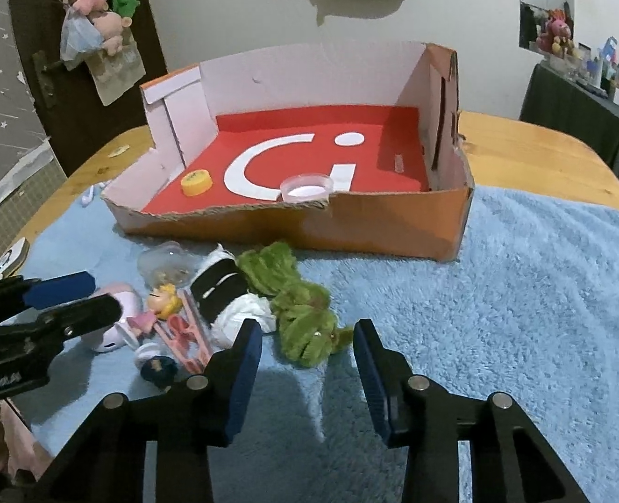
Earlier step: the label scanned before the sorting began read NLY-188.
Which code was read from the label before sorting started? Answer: NLY-188
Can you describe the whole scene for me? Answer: An open cardboard box with a red and white inside sits on a wooden table partly covered by a light blue cloth. In front of it is a small pile of mixed items, including a fuzzy green object, a black and white cloth bundle and some pink plastic pieces. Dark gripper fingers reach in from the bottom and left, and a dark door with soft toys hanging on it is in the background.
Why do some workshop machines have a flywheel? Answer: A flywheel stores rotational energy and helps keep the machine's speed steady.
How far off is the pink clothespin @ column 188, row 338 from whoever took this picture? [mm] Answer: Approximately 146 mm.
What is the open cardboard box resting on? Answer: A table with a blue towel
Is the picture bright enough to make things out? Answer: Yes, it's evenly lit indoors
